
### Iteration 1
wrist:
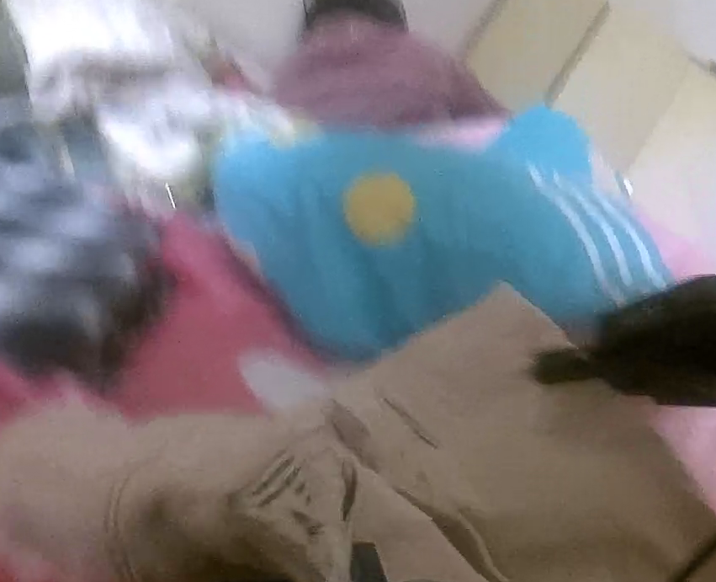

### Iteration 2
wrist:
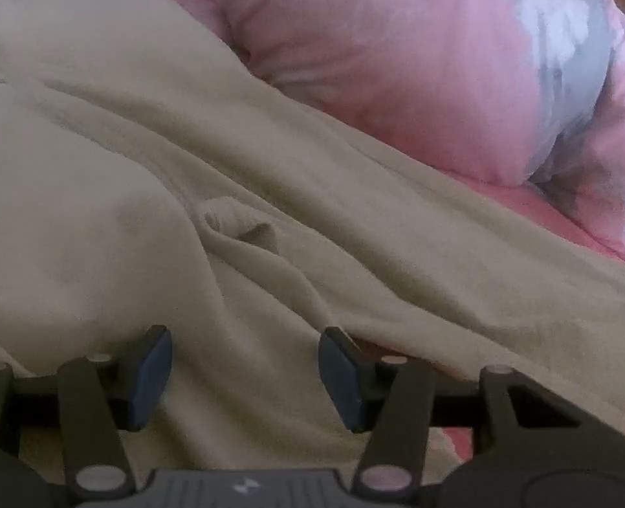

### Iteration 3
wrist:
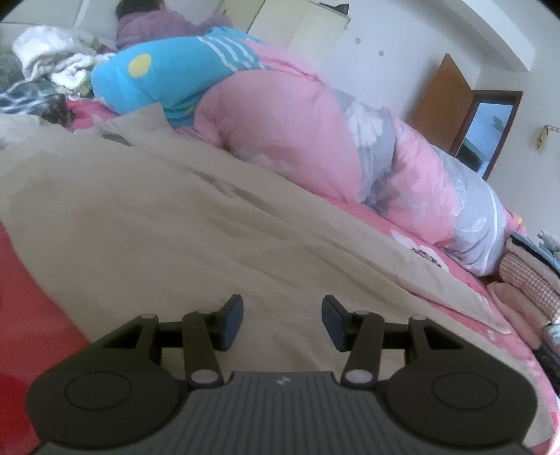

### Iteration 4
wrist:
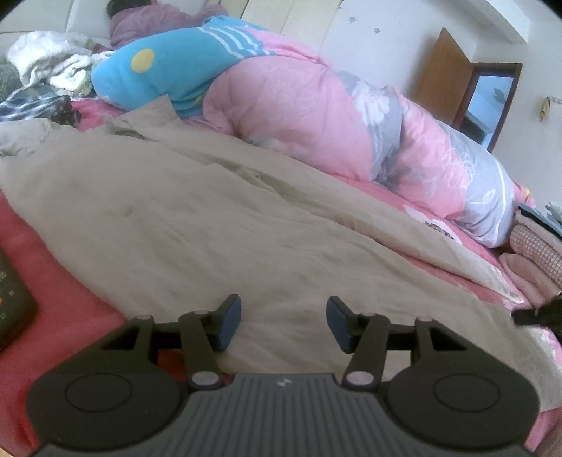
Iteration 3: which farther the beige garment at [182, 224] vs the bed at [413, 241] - the bed
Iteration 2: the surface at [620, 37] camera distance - 40 cm
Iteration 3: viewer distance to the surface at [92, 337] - 10 cm
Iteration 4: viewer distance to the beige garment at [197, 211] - 22 cm
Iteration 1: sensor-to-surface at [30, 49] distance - 48 cm
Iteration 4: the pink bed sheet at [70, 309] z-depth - 10 cm
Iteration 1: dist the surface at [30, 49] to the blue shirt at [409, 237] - 37 cm
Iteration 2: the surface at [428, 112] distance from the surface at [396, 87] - 4 cm
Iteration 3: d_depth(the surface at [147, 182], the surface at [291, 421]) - 20 cm
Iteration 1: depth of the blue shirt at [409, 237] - 48 cm
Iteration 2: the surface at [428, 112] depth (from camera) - 39 cm
